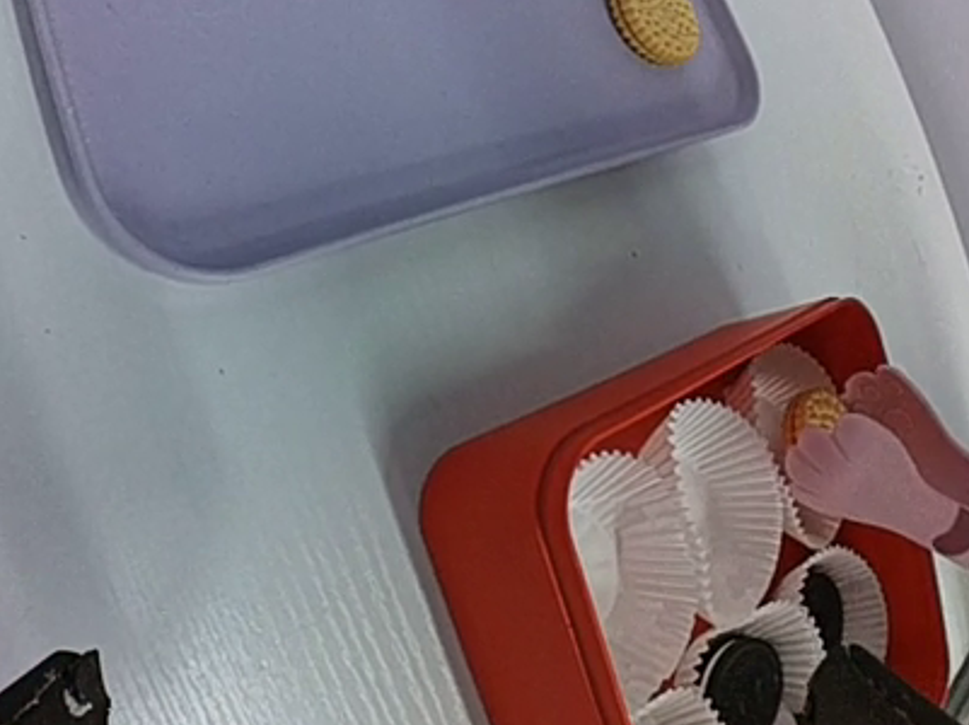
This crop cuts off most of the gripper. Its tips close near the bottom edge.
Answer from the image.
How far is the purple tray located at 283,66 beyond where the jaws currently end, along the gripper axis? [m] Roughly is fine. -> 0.18 m.
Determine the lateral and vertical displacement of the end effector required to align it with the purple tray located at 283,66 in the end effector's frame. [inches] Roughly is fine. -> Shift 2 in to the left and 2 in up.
